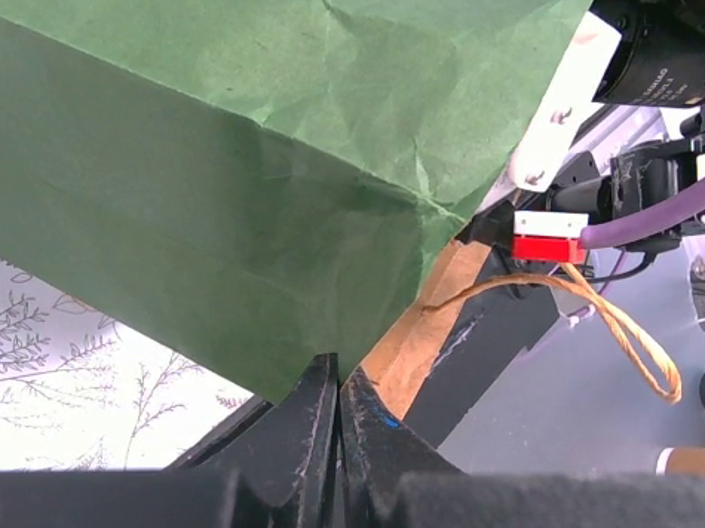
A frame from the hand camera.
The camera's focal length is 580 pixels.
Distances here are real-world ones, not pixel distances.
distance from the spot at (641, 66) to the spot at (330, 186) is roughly 164 mm
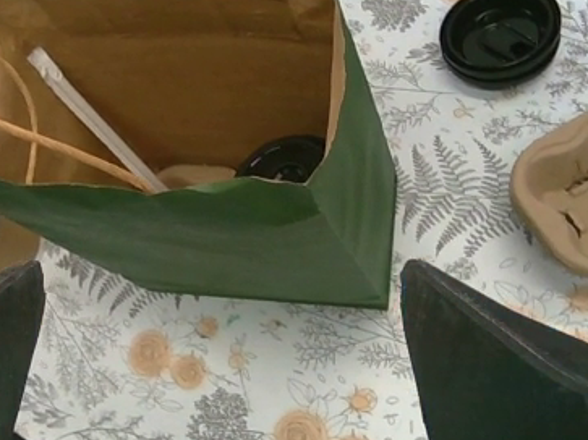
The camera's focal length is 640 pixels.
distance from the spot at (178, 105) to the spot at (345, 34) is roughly 177 mm
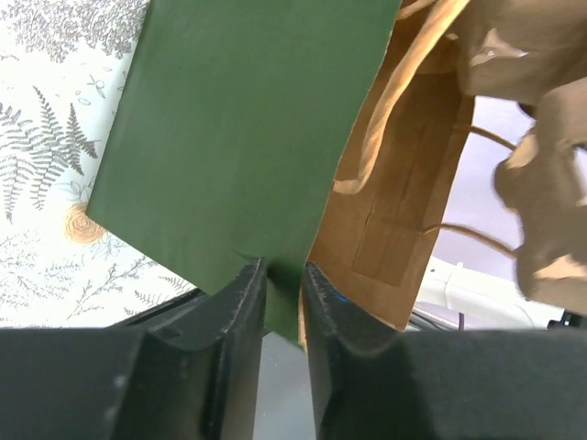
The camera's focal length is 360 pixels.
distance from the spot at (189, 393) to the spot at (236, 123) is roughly 166 mm
